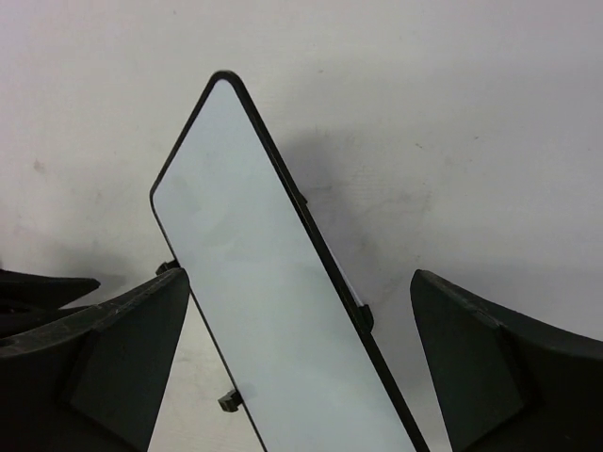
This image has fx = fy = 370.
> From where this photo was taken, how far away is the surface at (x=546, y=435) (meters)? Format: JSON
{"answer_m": 0.068}
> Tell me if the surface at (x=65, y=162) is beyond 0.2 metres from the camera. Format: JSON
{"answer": true}
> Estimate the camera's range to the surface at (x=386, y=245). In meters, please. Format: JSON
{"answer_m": 0.356}
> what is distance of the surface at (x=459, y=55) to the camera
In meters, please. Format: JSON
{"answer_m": 0.340}
